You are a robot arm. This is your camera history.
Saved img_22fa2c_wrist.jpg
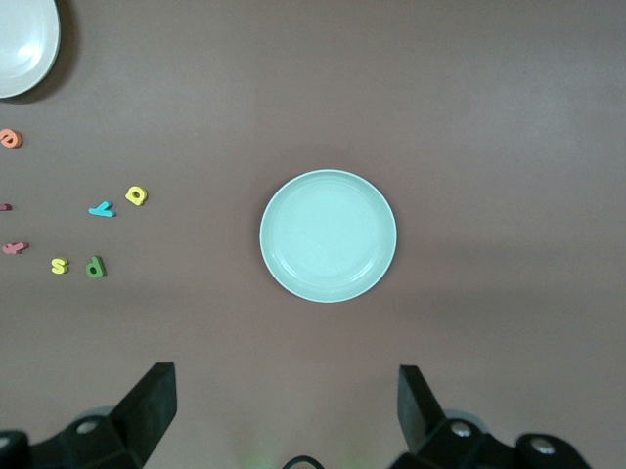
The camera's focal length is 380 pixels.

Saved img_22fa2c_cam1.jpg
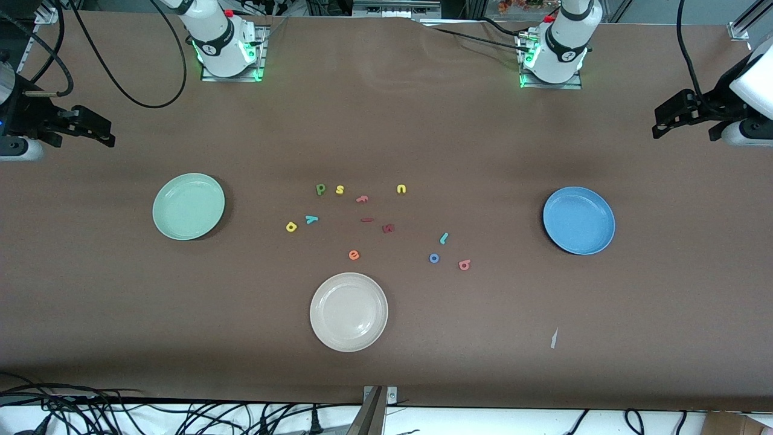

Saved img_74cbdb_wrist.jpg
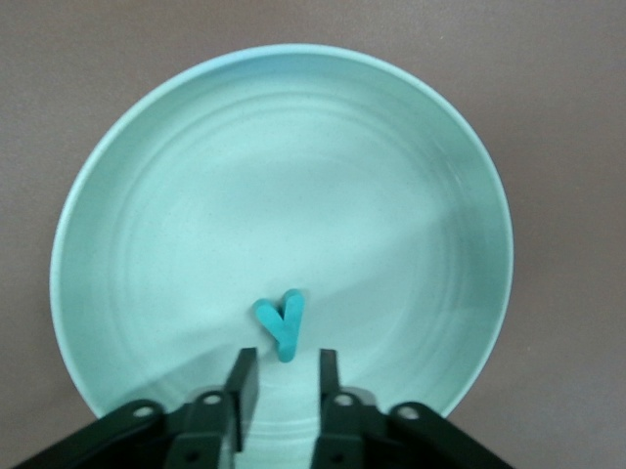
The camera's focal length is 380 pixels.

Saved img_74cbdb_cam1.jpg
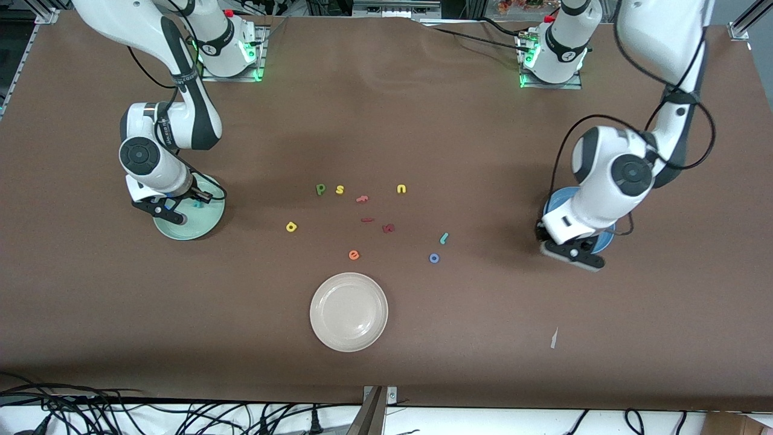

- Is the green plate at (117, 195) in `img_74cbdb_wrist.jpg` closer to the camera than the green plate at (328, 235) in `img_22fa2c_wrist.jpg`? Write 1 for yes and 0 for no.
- 1
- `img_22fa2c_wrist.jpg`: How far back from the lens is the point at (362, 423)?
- 0.641 metres
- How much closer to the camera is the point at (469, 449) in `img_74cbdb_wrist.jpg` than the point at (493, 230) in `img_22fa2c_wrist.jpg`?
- 0.475 metres
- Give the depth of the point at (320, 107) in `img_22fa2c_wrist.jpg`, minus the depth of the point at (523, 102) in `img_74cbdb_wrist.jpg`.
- 0.338 metres
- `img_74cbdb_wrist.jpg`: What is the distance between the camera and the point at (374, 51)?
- 0.174 metres
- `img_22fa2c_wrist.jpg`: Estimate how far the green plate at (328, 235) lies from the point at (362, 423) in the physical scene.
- 0.333 metres
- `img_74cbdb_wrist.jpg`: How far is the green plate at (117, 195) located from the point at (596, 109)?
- 0.246 metres
